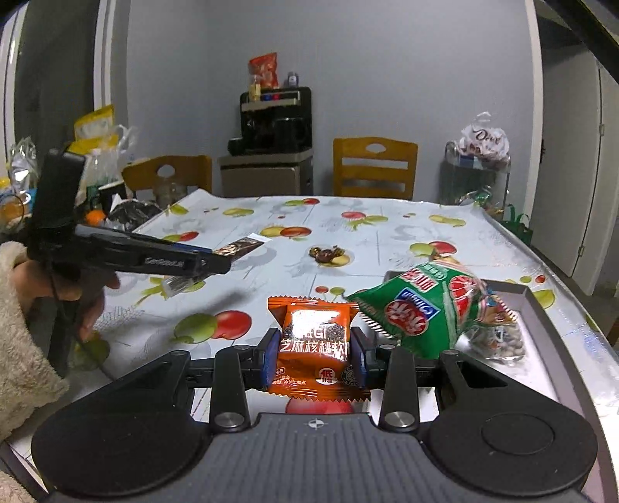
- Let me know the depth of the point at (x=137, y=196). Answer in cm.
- 95.2 cm.
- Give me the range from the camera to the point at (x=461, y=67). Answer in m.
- 1.145 m.
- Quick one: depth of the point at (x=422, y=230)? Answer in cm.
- 56.1 cm.
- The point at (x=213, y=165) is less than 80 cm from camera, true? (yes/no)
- No.
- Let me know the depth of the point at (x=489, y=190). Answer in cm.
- 132.3 cm.
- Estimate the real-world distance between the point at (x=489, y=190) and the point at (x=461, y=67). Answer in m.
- 0.710 m.
